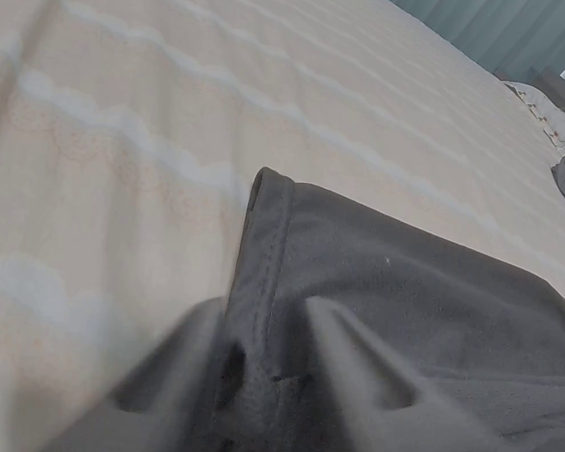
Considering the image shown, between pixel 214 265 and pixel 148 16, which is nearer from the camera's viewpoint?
pixel 214 265

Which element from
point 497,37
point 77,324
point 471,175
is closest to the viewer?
point 77,324

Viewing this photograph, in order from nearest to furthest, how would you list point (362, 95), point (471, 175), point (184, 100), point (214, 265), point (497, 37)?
point (214, 265), point (184, 100), point (362, 95), point (471, 175), point (497, 37)

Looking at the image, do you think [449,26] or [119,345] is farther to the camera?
[449,26]

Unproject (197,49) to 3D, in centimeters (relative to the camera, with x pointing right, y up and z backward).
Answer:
(-5.9, 11.9, -17.4)

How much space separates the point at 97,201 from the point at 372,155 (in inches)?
6.98

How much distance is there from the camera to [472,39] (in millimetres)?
1266

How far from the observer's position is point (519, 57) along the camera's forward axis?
1.289 meters

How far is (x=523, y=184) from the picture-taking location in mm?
380

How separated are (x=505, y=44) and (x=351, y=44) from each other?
1.680 meters

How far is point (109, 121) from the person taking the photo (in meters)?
0.118

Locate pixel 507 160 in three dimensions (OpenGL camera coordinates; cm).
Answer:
(35.5, 8.3, -39.8)

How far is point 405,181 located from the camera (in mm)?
211

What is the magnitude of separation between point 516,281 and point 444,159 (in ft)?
0.429

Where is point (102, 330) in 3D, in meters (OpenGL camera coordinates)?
(-0.056, -0.036, -0.086)

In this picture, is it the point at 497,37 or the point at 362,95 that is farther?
the point at 497,37

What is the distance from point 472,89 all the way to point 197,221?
732 mm

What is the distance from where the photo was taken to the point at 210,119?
0.490ft

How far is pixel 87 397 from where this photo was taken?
0.075 m

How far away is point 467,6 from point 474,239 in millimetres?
1648

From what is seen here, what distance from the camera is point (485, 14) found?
1134 millimetres

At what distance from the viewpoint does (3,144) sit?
0.087 metres
